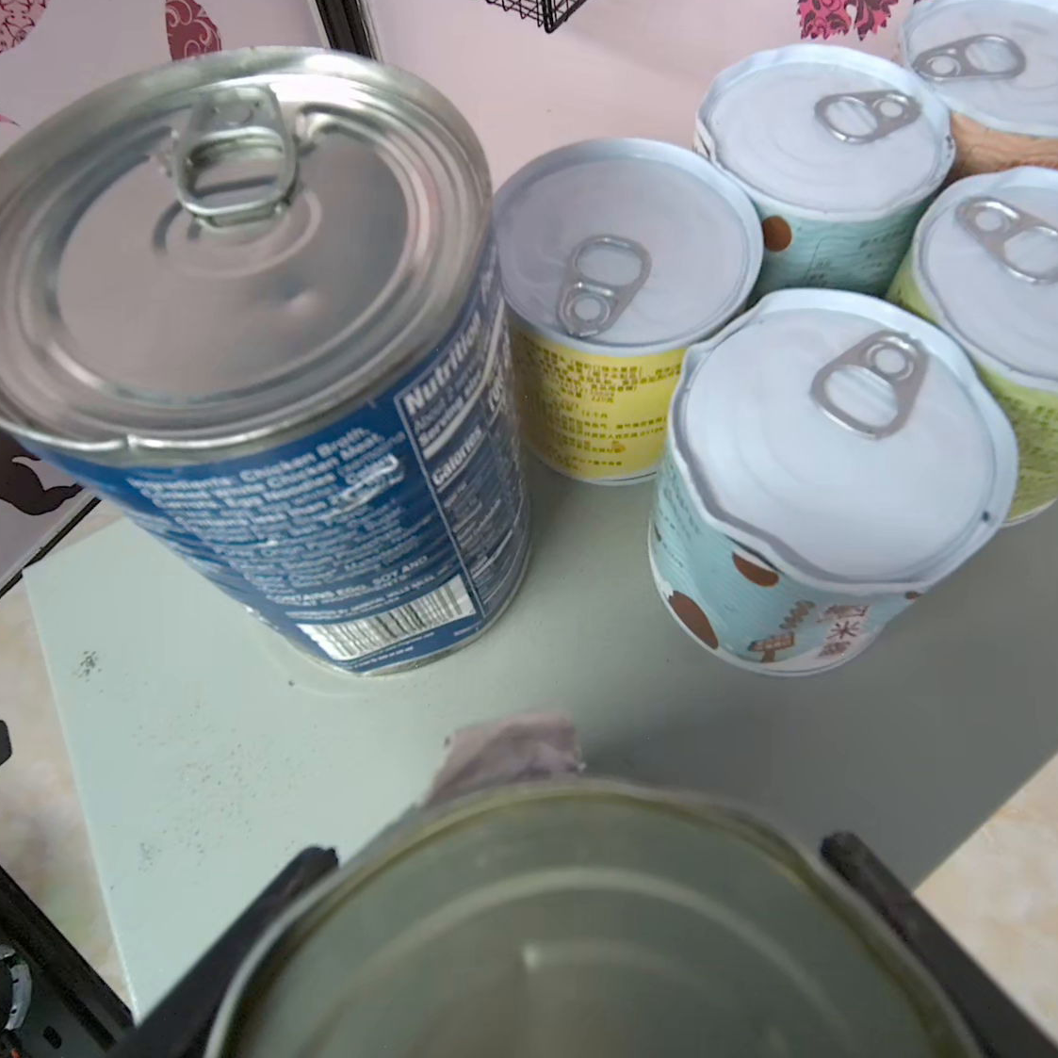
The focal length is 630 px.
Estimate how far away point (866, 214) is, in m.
0.17
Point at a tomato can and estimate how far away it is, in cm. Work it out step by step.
Pixel: (821, 123)
Endpoints: (725, 171), (950, 168)
Size in the image = √((950 - 725)² + (171 - 168)²) = 225 px
Physical size ≈ 6.4 cm
Depth = focal length × physical size / size in the image = 630 × 6.4 / 225 = 17.9 cm
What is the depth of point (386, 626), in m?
0.15
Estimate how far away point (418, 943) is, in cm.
6.1
